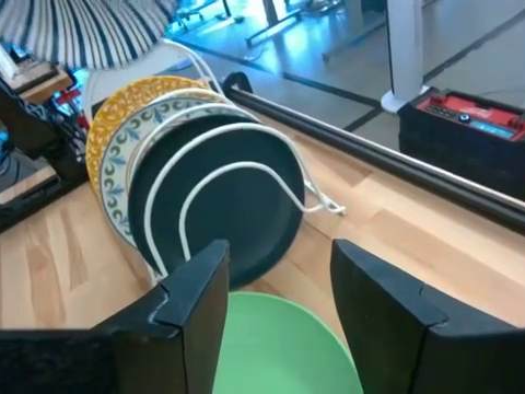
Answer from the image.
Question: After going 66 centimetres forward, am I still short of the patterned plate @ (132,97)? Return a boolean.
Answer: False

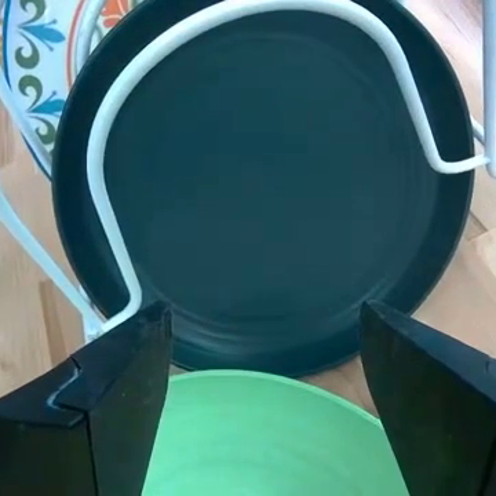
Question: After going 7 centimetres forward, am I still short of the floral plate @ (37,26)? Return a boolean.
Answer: True

